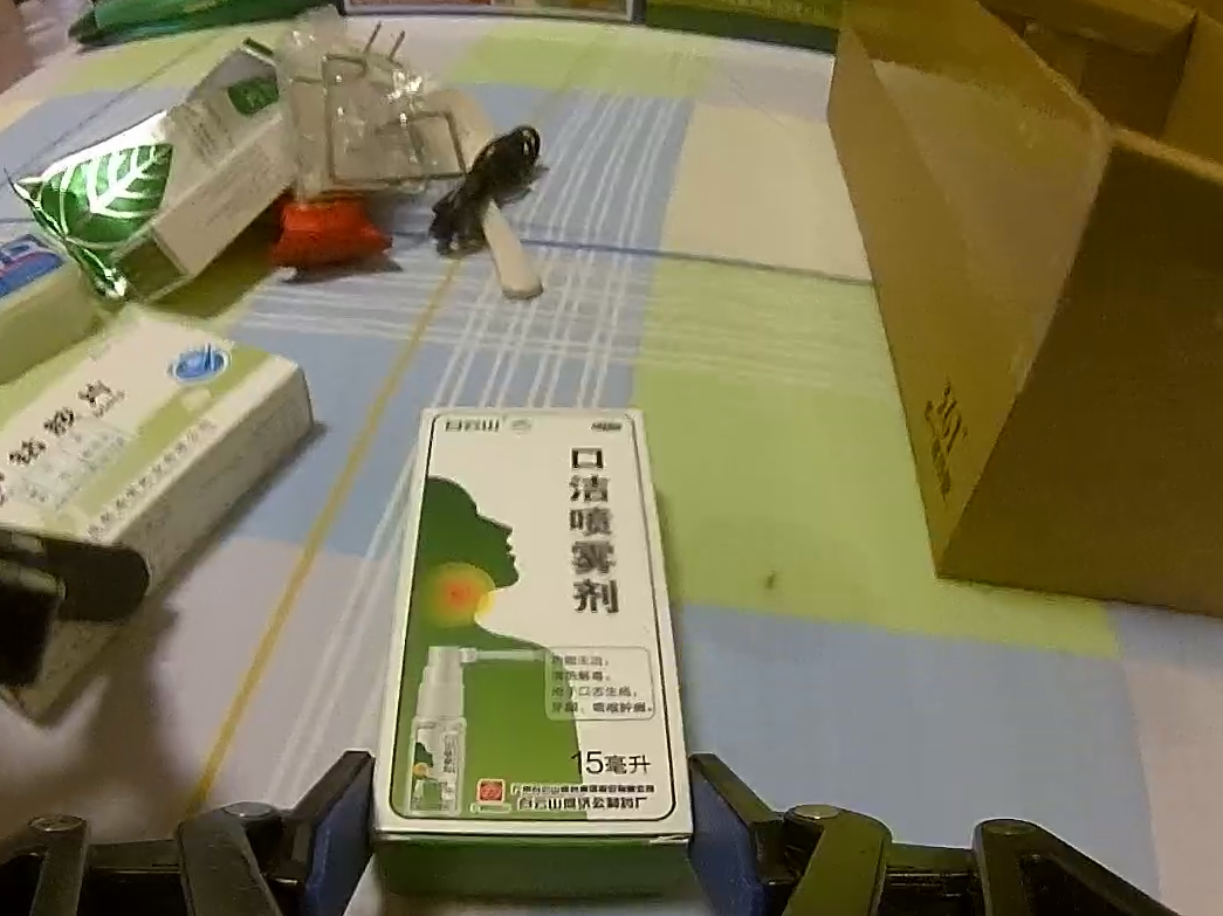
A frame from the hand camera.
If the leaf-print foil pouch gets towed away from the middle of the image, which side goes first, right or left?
left
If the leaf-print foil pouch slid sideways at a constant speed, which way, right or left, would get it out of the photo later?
right
